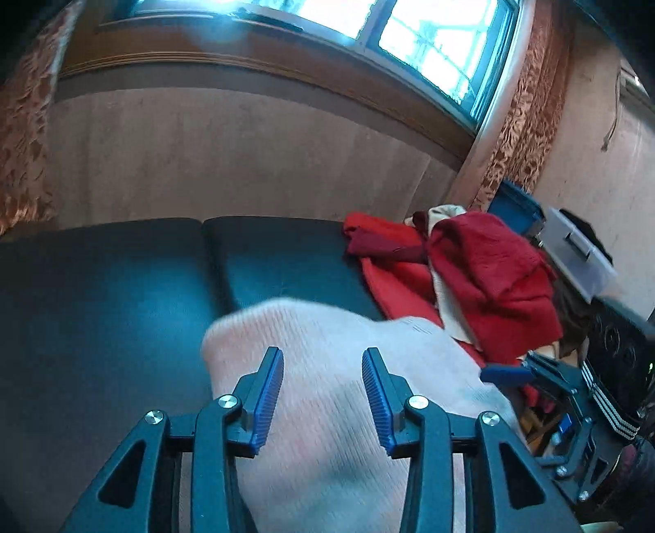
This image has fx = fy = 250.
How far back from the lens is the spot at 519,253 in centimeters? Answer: The estimated depth of the spot at 519,253 from the camera is 35.3cm.
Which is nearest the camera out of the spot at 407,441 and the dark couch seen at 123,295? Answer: Of the spot at 407,441 and the dark couch seen at 123,295, the one in front from the camera's view is the spot at 407,441.
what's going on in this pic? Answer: A gripper with two blue-tipped jaws is held over a piece of white fabric on a dark couch, with a pile of red clothes and a window behind it.
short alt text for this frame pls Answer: Gripper over white fabric on a couch
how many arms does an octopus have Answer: eight
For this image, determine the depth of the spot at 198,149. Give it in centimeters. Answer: In camera coordinates, the spot at 198,149 has a depth of 49.2cm.
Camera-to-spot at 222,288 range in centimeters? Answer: In this image, the depth of the spot at 222,288 is roughly 33.3cm.
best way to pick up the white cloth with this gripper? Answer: pinch a fold and lift gently
